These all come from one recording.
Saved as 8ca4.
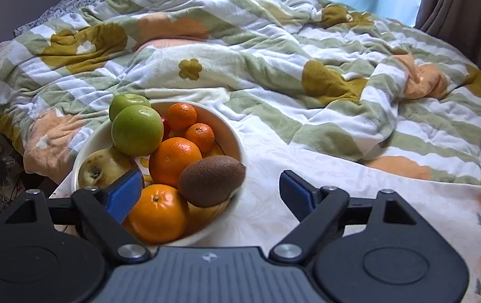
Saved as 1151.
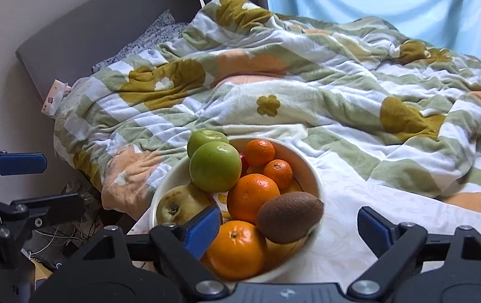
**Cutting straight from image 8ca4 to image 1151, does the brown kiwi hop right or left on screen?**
right

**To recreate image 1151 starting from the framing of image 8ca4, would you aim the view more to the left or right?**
left

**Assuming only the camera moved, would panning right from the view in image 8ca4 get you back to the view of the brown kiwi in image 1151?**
no

